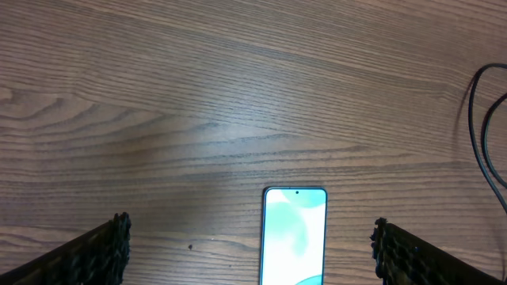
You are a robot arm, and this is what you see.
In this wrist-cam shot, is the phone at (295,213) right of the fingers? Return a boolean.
true
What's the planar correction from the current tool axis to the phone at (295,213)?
0.046 meters right, then 0.125 meters down
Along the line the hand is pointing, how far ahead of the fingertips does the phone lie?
0.153 meters
